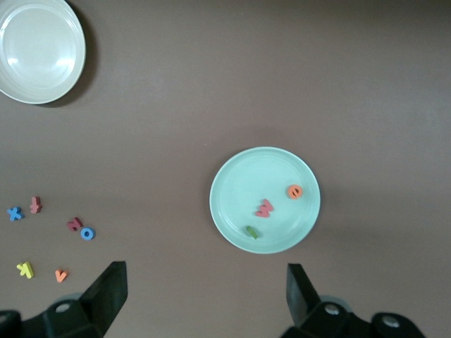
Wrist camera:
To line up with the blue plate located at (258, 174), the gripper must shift right.
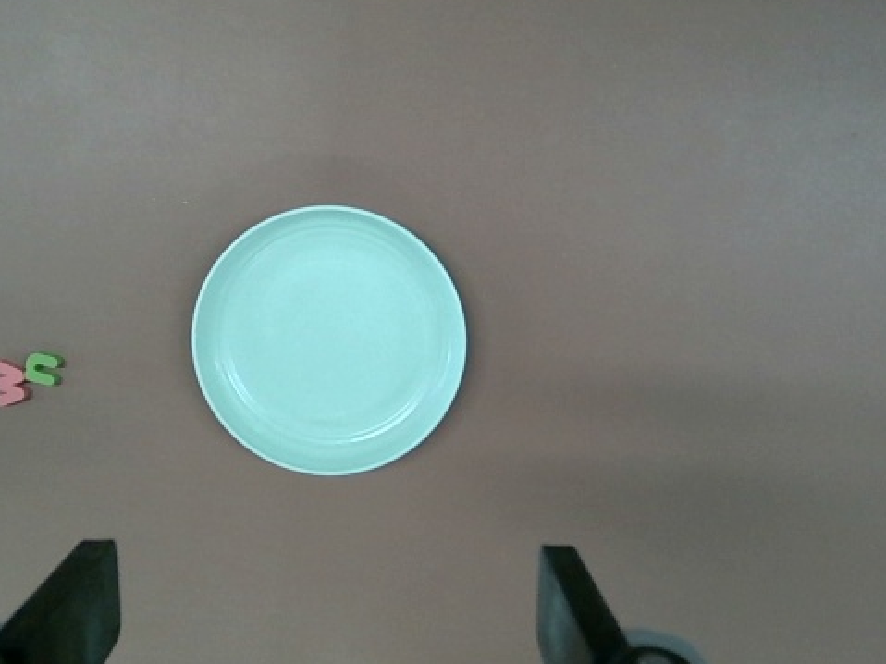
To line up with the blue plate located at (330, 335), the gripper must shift left.
